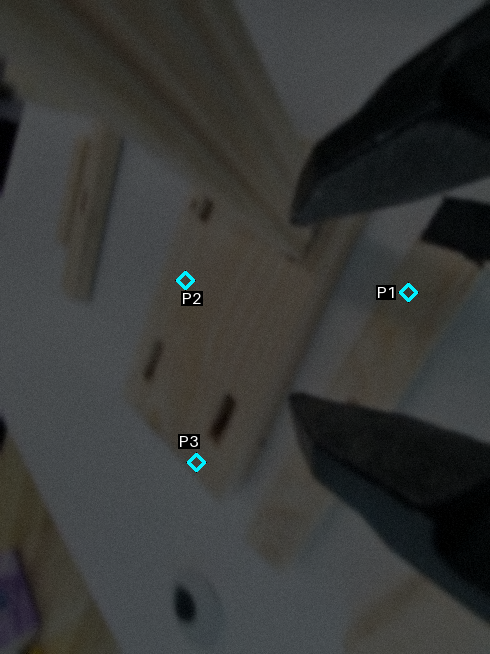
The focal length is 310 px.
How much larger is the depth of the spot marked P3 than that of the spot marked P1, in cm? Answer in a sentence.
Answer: The spot marked P3 is farther from the camera than the spot marked P1 by 7.0 cm.
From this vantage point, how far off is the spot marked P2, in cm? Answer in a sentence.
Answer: The z-distance from the camera to the spot marked P2 is 23.8 cm.
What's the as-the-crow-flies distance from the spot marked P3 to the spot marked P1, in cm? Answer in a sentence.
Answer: A straight line from the spot marked P3 to the spot marked P1 would be 18.1 cm long.
